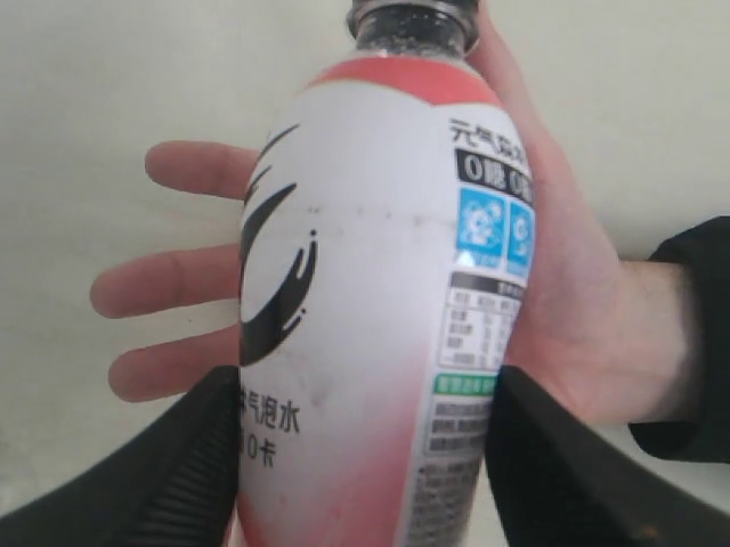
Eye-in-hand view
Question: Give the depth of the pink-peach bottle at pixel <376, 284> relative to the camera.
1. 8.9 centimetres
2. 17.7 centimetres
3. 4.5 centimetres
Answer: 1.

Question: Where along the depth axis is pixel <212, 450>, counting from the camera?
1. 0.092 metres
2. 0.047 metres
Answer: 1.

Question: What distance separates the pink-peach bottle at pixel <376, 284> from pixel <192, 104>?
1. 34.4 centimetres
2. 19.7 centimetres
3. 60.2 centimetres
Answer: 2.

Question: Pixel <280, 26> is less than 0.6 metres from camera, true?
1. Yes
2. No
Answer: 1.

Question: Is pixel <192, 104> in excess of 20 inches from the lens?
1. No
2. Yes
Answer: 1.

